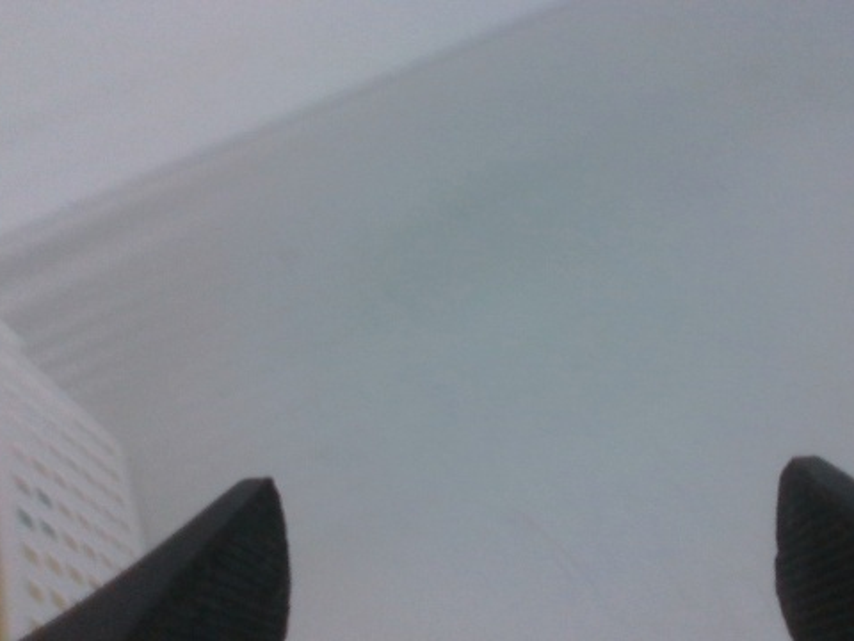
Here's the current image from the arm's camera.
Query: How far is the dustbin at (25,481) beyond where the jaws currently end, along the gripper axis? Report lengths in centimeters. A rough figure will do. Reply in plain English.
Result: The axial distance from the jaws to the dustbin at (25,481) is 18 centimetres.
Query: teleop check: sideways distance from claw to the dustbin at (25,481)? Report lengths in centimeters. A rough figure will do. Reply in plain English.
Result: With respect to the gripper tips, the lateral displacement of the dustbin at (25,481) is 20 centimetres left.
